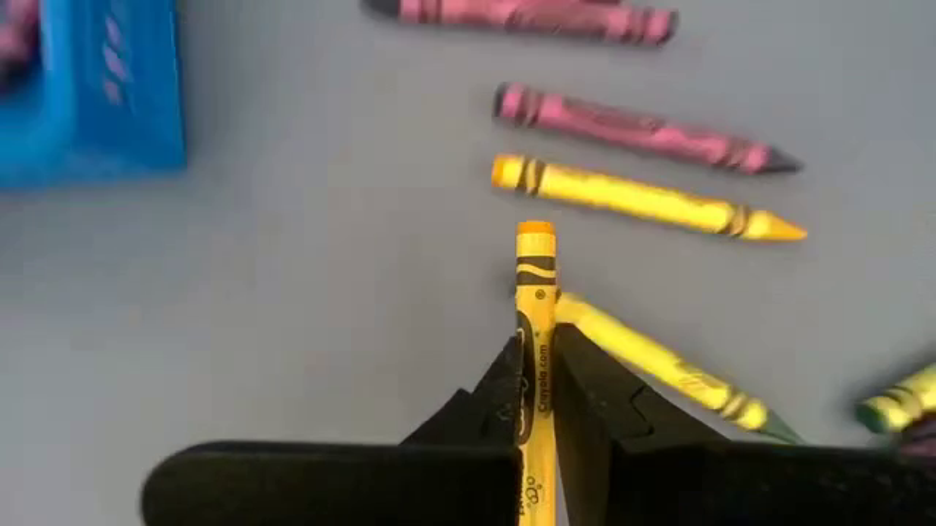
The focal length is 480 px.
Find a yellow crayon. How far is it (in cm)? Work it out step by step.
Pixel: (521, 174)
Endpoints: (493, 168), (805, 238)
Span in the image = sqrt((805 - 493)^2 + (238 - 168)^2) = 320 px
Real span ≈ 9.3 cm
Distance = focal length * real span / span in the image = 480 * 9.3 / 320 = 13.9 cm
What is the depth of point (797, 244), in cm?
14.0
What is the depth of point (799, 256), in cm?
14.0
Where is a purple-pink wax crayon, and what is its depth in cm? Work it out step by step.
Pixel: (534, 108)
Endpoints: (497, 99), (799, 168)
Span in the image = sqrt((799 - 497)^2 + (168 - 99)^2) = 310 px
Real span ≈ 9.2 cm
Distance = focal length * real span / span in the image = 480 * 9.2 / 310 = 14.2 cm
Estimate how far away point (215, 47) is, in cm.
14.0
